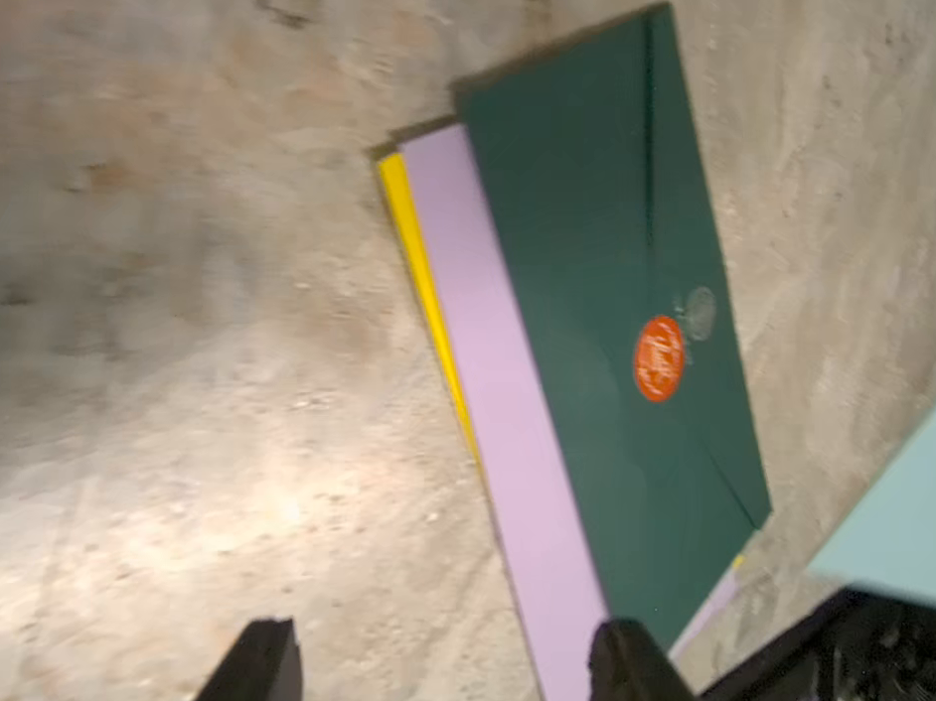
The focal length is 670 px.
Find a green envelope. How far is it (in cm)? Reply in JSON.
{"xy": [585, 122], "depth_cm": 23.0}
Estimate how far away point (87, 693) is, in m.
0.155
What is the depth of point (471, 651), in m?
0.220
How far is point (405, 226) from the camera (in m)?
0.191
